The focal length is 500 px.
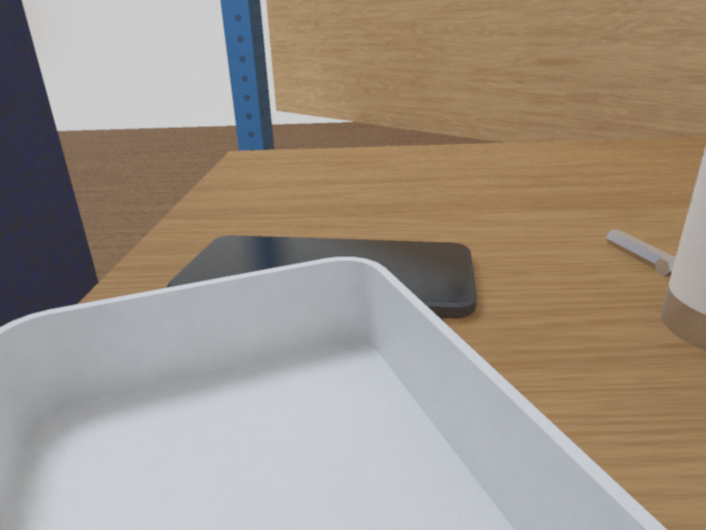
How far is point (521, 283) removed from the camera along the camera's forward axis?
0.255 metres

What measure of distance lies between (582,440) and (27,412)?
0.581 ft

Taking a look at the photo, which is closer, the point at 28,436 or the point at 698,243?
the point at 28,436

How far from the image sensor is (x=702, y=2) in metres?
2.532

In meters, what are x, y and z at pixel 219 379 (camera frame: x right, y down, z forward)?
(-0.049, 0.042, 0.187)

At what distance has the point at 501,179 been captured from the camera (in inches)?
16.76

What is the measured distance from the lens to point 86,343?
169mm

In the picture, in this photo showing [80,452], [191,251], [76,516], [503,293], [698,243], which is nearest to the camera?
[76,516]

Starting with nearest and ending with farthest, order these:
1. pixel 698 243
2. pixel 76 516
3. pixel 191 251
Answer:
pixel 76 516 < pixel 698 243 < pixel 191 251

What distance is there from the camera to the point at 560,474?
0.349ft

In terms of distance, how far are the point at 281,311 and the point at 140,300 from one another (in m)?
0.050

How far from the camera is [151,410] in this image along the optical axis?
6.79 inches

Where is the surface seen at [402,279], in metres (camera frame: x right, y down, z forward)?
(0.024, 0.007, 0.245)

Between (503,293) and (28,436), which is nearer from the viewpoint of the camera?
(28,436)

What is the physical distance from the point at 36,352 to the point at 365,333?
115 millimetres

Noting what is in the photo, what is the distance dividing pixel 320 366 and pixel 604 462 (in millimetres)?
99

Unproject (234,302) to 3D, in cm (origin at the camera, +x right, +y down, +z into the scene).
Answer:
(-4.3, 1.4, 18.4)

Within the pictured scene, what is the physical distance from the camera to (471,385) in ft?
0.442

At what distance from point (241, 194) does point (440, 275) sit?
0.715ft

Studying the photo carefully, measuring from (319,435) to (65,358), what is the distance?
8.9cm

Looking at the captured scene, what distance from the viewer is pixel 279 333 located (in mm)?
196

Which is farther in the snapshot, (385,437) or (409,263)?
(409,263)

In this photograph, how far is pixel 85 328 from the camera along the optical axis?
16.7cm
